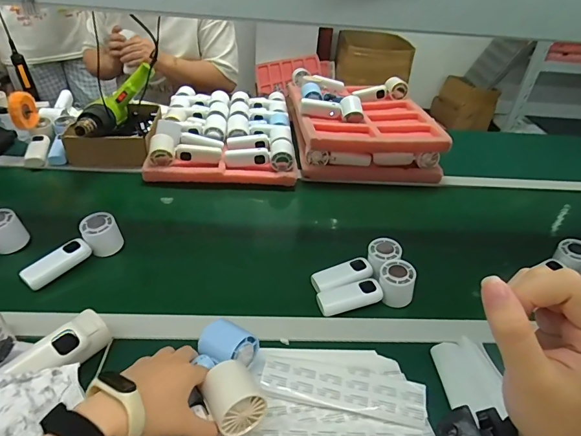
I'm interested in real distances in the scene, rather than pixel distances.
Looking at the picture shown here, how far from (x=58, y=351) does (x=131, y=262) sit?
9.48 inches

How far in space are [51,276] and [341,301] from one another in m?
0.440

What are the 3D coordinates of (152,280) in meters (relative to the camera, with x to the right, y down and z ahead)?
(-0.234, 0.106, 0.660)

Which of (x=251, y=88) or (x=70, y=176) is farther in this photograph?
(x=251, y=88)

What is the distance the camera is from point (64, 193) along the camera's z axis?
0.881 meters

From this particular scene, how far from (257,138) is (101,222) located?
40.6cm

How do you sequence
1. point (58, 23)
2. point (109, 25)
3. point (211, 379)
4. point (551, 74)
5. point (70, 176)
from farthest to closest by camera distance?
1. point (551, 74)
2. point (58, 23)
3. point (109, 25)
4. point (70, 176)
5. point (211, 379)

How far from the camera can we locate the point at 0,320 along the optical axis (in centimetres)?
49.6

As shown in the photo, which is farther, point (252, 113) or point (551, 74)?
point (551, 74)

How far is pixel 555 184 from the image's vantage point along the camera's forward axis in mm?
895

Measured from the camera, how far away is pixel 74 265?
2.012 feet

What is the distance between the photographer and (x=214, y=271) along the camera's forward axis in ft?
2.197

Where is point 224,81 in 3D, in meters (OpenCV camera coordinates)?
(-0.204, -0.424, 1.207)

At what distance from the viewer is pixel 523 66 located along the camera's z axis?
7.596ft

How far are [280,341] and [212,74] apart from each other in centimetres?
92.0

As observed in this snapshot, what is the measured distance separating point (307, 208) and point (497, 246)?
41.0cm

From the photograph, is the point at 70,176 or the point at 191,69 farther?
the point at 191,69

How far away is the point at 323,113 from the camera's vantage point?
927mm

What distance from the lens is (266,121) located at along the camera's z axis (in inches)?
38.57

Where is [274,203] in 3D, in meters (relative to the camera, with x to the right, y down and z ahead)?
(-0.040, -0.035, 0.943)

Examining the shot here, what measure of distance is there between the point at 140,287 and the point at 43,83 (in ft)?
3.807

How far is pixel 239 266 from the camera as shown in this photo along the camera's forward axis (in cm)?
66.6

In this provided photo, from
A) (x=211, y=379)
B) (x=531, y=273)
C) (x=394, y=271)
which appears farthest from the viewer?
(x=394, y=271)
